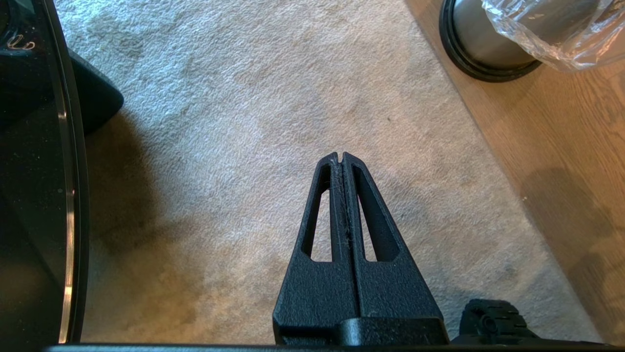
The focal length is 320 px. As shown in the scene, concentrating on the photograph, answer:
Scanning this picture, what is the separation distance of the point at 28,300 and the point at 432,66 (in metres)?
0.671

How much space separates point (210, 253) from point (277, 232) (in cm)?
13.9

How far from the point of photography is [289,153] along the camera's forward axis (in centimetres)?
63.2

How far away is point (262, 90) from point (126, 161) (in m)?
0.306

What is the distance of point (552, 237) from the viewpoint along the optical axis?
2.100 feet

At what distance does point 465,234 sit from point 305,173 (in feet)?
1.122

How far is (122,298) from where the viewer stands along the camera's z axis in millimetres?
643

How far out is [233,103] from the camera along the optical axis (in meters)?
0.630

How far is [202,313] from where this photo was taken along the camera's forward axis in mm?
640

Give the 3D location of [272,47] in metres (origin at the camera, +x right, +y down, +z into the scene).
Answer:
(-0.079, -0.268, 0.628)

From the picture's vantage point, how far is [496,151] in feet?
2.086

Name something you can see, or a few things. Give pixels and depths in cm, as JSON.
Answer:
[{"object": "glossy black tabletop", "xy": [34, 195], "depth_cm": 18.8}]

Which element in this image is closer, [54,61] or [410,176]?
[54,61]

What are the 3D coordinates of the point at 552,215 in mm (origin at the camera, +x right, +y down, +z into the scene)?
(486, 65, 639)

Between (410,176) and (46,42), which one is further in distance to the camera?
(410,176)

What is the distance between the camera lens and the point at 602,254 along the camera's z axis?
642 mm

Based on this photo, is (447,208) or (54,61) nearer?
(54,61)

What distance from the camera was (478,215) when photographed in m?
0.636
